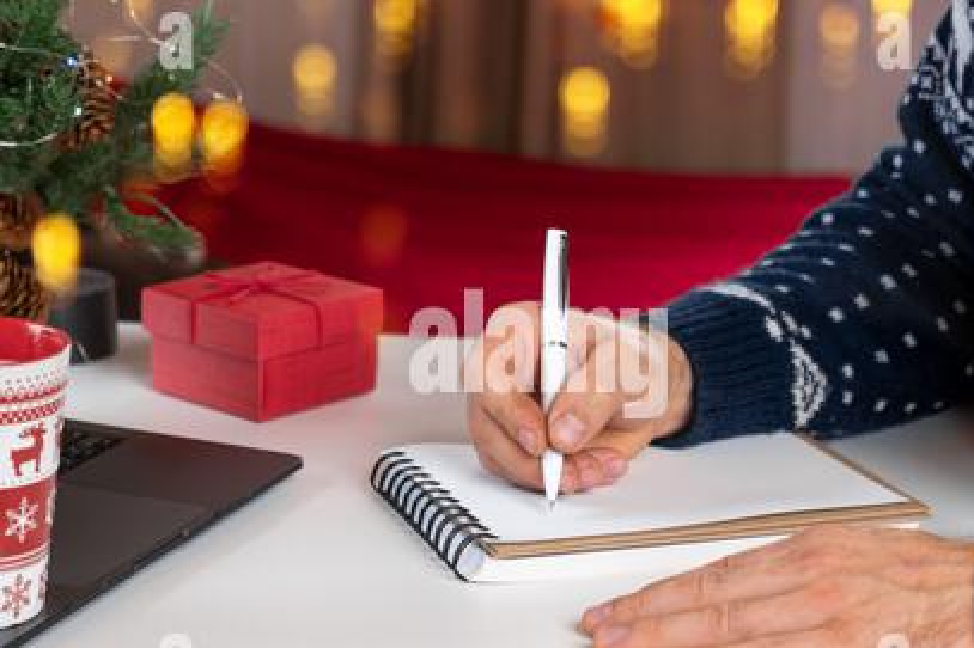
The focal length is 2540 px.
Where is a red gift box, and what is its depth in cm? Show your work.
Position in the image: (264, 338)
Edge pixels: (151, 335), (376, 340)
Size in pixels = √((376 - 151)² + (340 - 335)²) = 225 px
Physical size ≈ 12.2 cm
Distance = focal length · physical size / size in pixels = 2540 · 12.2 / 225 = 137.7 cm
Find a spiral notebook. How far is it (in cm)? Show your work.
Position in the image: (630, 508)
Edge pixels: (405, 517), (927, 508)
Size in pixels = √((927 - 405)² + (517 - 508)²) = 522 px
Physical size ≈ 24.5 cm
Distance = focal length · physical size / size in pixels = 2540 · 24.5 / 522 = 119.2 cm
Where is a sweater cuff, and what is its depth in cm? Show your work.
Position in the image: (731, 369)
Edge pixels: (711, 292), (745, 433)
Size in pixels = √((745 - 711)² + (433 - 292)²) = 145 px
Physical size ≈ 7.7 cm
Distance = focal length · physical size / size in pixels = 2540 · 7.7 / 145 = 134.9 cm
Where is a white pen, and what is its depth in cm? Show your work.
Position in the image: (554, 347)
Edge pixels: (551, 510), (556, 230)
Size in pixels = √((556 - 551)² + (510 - 230)²) = 280 px
Physical size ≈ 13.3 cm
Distance = focal length · physical size / size in pixels = 2540 · 13.3 / 280 = 120.7 cm
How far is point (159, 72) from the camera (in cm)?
131.1
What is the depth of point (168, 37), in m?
1.316
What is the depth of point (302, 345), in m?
1.372
